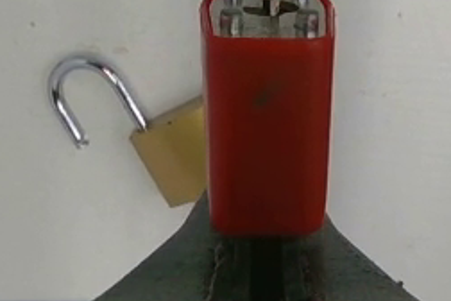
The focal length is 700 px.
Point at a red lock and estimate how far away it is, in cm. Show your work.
Location: (269, 67)
Endpoints: (204, 106), (330, 106)
Size in the image = 330 - 204 = 126 px
True size ≈ 1.7 cm
Depth = focal length · true size / size in the image = 700 · 1.7 / 126 = 9.4 cm
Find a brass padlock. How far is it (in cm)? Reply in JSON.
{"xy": [169, 140], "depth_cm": 31.0}
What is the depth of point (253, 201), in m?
0.10
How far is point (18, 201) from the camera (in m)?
0.34
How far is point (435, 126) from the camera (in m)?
0.32
